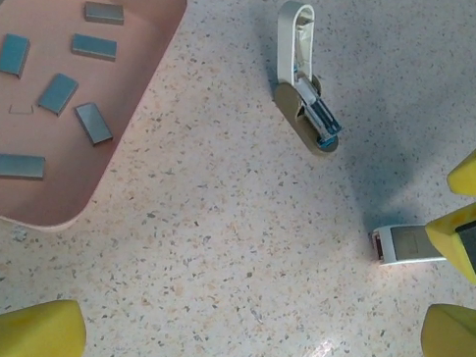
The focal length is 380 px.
Operator: Estimate depth: the table at <228, 272>.
Robot: 24.6 cm.
Operator: Of the stapler at <305, 95> and the staples at <57, 94>, which lies nearer to the camera?
Robot: The staples.
Operator: the staples at <57, 94>, width
Robot: 1.5 cm.
Operator: Where along the depth axis is the shallow pink tray at <134, 66>, counting from the camera?
Robot: 26.3 cm.
